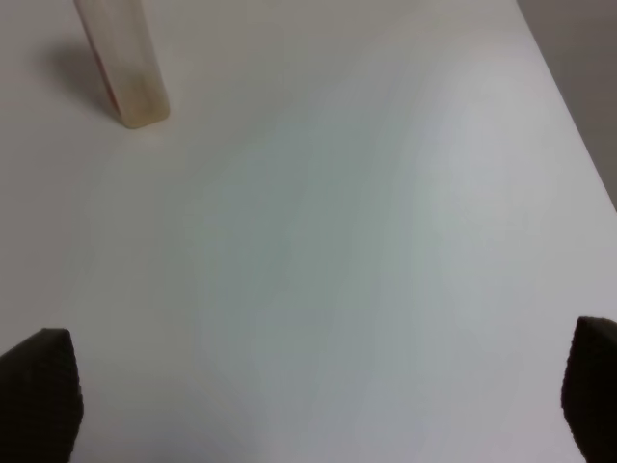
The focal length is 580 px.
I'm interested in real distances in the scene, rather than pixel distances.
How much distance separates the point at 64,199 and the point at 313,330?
22.2cm

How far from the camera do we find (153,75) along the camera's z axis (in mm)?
468

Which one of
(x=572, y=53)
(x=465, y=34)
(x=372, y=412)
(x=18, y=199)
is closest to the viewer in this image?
(x=372, y=412)

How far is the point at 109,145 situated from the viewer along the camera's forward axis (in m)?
0.49

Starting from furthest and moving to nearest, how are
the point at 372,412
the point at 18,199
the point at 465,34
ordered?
the point at 465,34 → the point at 18,199 → the point at 372,412

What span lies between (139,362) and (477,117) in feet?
1.17

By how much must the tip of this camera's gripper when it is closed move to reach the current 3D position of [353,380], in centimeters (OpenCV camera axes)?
(2.6, 6.3, 25.7)

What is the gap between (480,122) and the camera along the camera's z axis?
1.721 ft

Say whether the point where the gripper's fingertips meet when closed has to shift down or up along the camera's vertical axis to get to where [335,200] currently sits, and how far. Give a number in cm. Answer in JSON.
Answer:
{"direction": "up", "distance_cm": 5.9}

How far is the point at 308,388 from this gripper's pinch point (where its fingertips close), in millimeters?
262

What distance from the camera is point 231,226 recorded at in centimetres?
44.6

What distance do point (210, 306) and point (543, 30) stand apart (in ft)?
2.01

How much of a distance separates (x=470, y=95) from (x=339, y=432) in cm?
34.2

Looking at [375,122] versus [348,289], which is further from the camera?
[375,122]

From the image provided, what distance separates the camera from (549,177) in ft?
1.60

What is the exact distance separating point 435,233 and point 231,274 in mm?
159

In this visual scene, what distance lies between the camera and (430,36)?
23.56 inches

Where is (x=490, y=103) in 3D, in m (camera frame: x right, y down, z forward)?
(0.170, -0.121, 0.540)

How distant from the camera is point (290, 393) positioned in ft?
1.22

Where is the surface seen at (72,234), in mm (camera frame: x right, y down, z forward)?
(-174, 0, 436)

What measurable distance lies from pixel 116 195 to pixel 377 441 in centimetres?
27.0

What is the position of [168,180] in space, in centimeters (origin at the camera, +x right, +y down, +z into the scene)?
(-11.2, -4.4, 47.1)

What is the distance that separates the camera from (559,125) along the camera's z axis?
1.720 feet

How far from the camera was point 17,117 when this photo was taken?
50.8cm

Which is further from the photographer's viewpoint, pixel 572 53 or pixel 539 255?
pixel 572 53

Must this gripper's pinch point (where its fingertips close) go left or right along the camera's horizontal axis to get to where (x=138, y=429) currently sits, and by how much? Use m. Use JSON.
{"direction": "left", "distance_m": 0.106}

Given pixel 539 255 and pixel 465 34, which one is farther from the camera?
pixel 465 34
